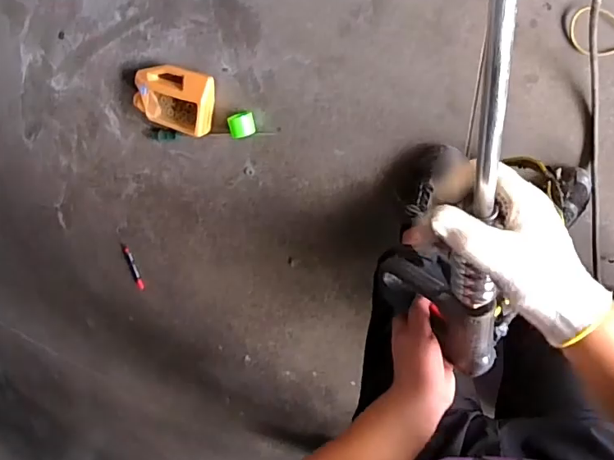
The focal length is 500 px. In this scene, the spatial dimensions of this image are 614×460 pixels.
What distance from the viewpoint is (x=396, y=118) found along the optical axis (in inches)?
45.29

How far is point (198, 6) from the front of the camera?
1.20m

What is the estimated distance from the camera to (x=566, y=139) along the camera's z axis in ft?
3.47

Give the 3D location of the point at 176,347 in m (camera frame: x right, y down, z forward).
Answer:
(-0.475, 0.410, 1.691)

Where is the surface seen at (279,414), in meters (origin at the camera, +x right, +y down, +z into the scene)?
(-0.132, 0.644, 1.692)

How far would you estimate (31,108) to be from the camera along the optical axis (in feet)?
5.13

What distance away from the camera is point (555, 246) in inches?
13.88

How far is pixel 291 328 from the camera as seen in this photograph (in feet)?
5.06

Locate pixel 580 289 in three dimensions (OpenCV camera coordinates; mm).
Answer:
(208, 53, 349)

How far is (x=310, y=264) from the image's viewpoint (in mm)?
1411

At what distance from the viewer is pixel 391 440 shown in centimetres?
51.0

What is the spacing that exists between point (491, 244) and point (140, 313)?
156.7 centimetres

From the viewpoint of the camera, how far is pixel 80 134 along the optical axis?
1.51 metres
